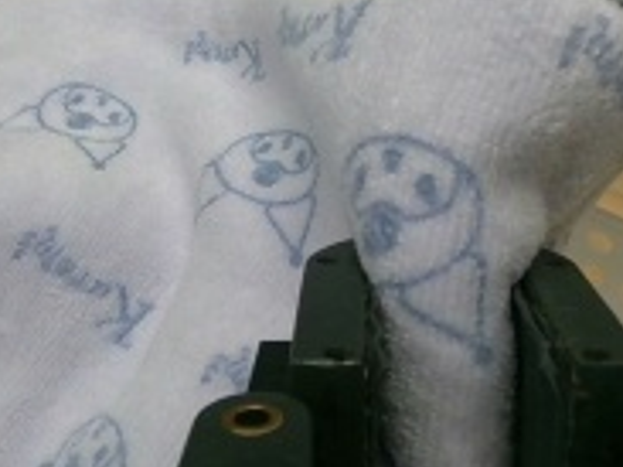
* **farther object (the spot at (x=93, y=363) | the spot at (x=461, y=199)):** the spot at (x=93, y=363)
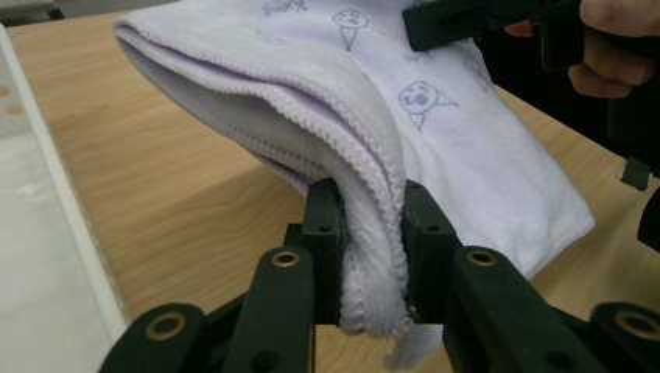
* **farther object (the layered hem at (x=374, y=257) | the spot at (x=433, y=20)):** the spot at (x=433, y=20)
